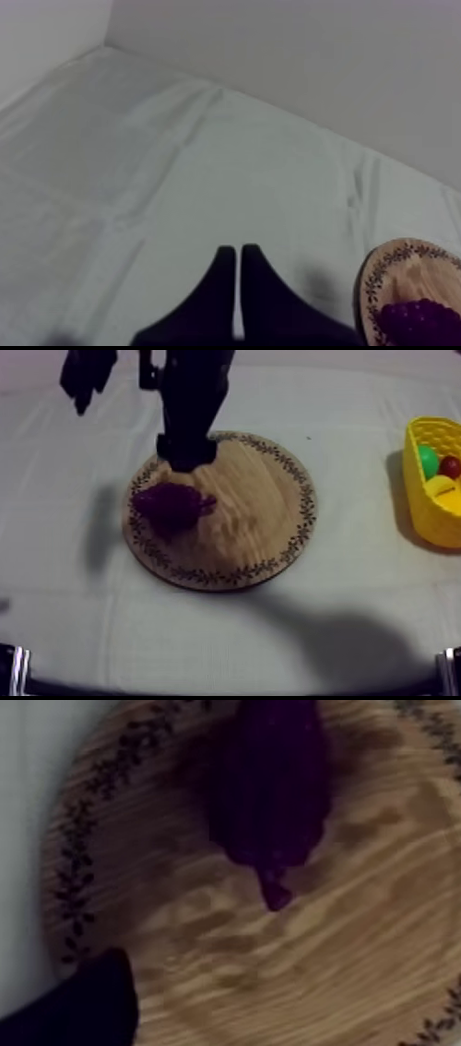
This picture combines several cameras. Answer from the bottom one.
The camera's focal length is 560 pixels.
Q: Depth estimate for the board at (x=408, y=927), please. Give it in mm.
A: 338
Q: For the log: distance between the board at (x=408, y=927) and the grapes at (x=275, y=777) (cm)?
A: 14.0
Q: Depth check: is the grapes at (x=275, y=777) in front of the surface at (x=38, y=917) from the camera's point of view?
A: Yes.
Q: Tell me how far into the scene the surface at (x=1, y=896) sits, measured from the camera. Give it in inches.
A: 12.1
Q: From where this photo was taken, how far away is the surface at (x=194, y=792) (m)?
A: 0.313
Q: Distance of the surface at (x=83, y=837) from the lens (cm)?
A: 30.3
